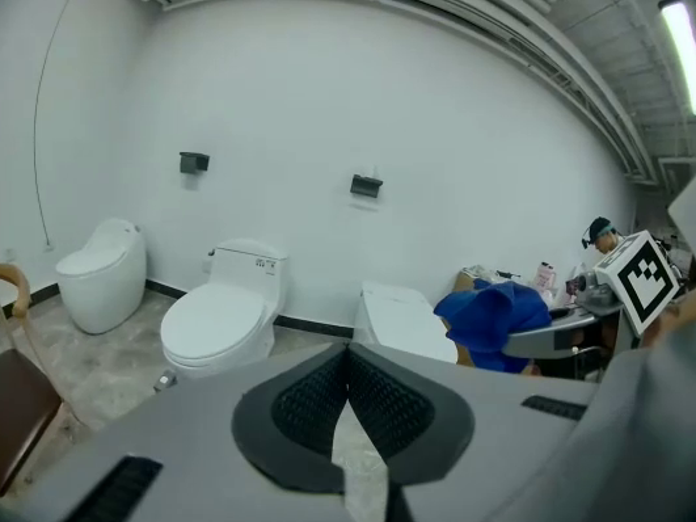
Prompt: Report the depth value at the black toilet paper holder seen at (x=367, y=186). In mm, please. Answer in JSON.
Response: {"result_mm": 1123}

